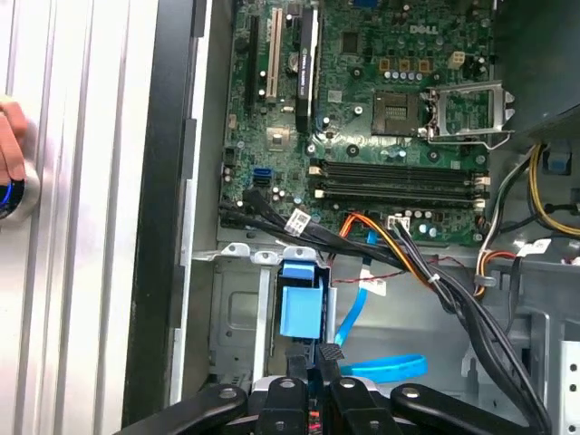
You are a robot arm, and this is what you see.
[request] the spot at column 62, row 130 further than 20 centimetres from cam
(yes/no)
[reply] yes
[request] Say whether the spot at column 69, row 177 sits closer to the lens than the spot at column 362, row 275 does. (yes/no)
[reply] no
[request] More than 20 centimetres between the camera and the spot at column 381, row 330? (yes/no)
[reply] yes
[request] what is distance of the spot at column 460, row 124 to the camera
Reply in plain English.
[reply] The distance from the camera to the spot at column 460, row 124 is 33.1 centimetres.
